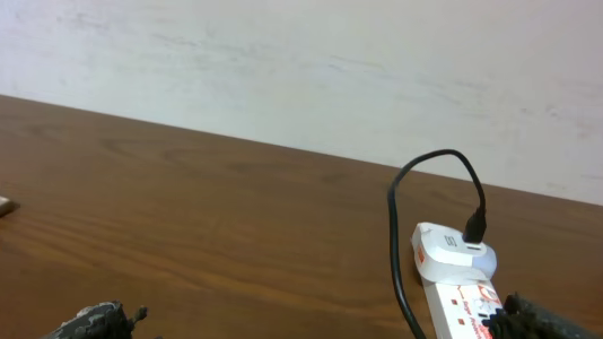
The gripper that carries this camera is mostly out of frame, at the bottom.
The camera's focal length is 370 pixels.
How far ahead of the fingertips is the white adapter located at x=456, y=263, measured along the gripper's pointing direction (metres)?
~0.219 m
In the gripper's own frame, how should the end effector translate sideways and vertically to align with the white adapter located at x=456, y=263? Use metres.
0.141 m to the right, then 0.125 m down
